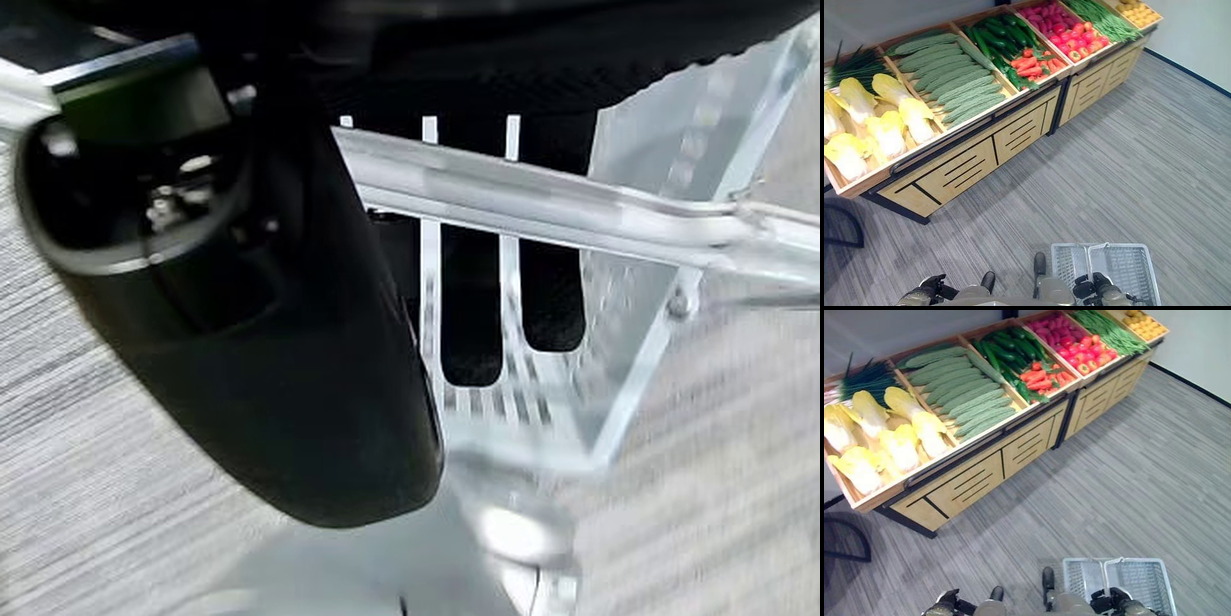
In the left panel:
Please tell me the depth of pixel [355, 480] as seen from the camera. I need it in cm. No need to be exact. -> 9 cm
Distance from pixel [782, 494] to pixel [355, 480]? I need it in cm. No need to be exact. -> 66 cm
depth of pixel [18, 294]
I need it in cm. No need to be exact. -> 72 cm
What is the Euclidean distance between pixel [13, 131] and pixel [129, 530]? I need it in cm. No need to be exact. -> 63 cm
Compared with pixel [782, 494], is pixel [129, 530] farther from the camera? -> yes
